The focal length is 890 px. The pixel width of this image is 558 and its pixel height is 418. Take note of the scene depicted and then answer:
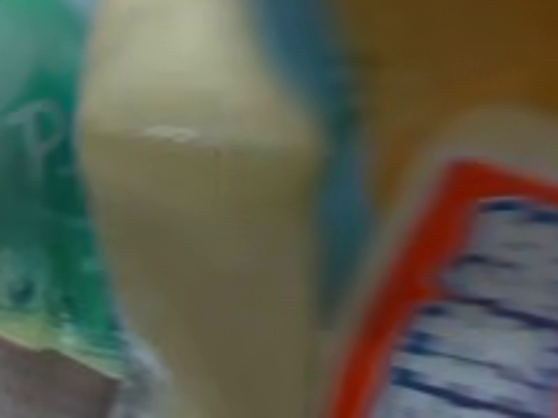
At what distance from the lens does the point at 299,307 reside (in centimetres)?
11.6

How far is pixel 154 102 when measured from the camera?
112 millimetres

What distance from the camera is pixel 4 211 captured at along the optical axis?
123 mm

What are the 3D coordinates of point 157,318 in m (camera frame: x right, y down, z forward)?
(-0.016, 0.014, 0.114)

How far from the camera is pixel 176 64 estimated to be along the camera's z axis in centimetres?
11.2

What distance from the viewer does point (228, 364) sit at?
11.4cm

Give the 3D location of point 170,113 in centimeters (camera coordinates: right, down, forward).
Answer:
(-1.4, -1.2, 11.2)

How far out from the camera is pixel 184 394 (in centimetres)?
11.4

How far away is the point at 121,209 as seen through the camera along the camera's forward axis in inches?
4.51

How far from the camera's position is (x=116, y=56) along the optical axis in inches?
4.44

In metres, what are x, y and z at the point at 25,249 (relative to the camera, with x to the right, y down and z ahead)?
(-0.036, 0.006, 0.123)

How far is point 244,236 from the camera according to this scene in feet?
0.37
